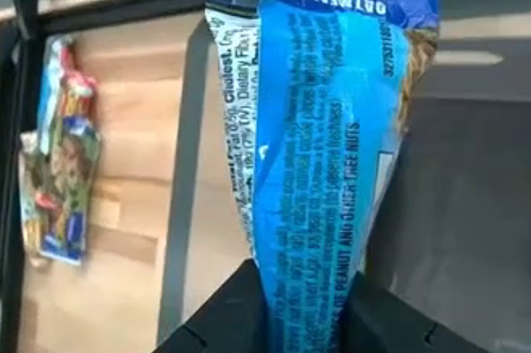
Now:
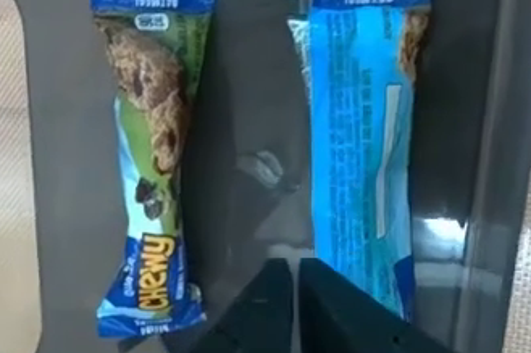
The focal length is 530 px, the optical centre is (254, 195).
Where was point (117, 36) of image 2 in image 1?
hidden
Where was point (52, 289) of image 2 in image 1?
hidden
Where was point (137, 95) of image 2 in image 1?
hidden
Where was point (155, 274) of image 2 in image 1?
hidden
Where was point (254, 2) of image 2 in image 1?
[431, 142]
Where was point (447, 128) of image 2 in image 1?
out of view
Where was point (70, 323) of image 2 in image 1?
hidden
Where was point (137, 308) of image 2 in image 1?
hidden
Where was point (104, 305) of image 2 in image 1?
hidden
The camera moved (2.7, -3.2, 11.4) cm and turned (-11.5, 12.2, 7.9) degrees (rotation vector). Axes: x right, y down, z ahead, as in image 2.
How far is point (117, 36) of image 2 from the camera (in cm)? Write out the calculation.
Same point in image 1: hidden, so can't triangulate
Depth by eye ≈ 17.1 cm
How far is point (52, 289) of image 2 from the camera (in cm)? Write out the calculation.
Same point in image 1: hidden, so can't triangulate
Depth by eye ≈ 25.6 cm
